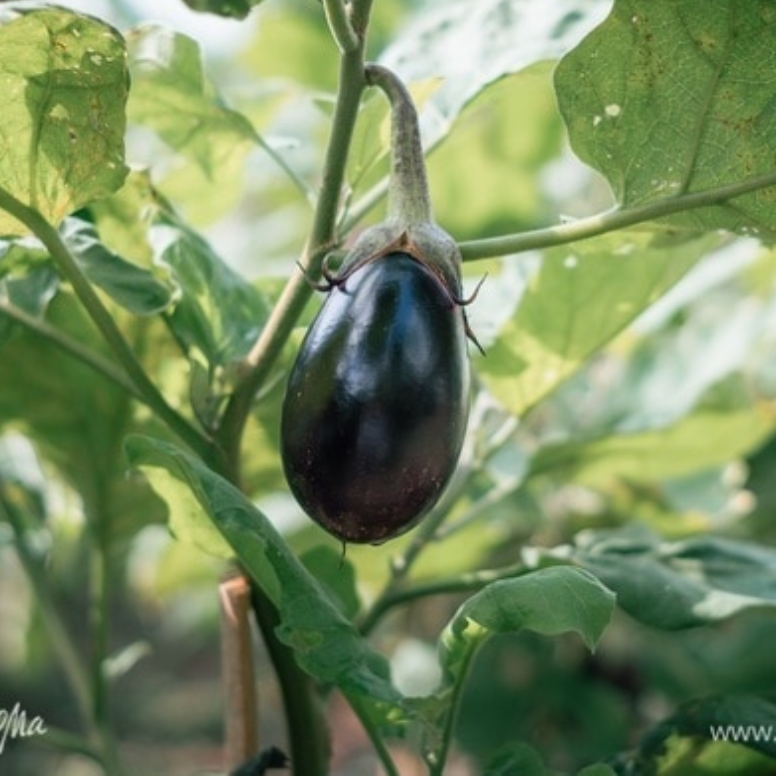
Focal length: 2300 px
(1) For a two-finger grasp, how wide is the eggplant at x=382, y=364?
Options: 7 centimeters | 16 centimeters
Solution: 7 centimeters
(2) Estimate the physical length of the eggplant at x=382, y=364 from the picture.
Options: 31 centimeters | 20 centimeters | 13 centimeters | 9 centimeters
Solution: 20 centimeters
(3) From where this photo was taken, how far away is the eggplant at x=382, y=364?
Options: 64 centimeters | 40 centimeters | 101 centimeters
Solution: 101 centimeters
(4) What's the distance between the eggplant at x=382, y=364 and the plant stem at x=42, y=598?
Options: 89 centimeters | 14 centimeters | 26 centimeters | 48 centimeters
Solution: 48 centimeters
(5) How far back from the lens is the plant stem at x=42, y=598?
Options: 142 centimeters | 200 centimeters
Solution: 142 centimeters
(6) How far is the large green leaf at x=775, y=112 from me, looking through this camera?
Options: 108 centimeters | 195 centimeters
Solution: 108 centimeters
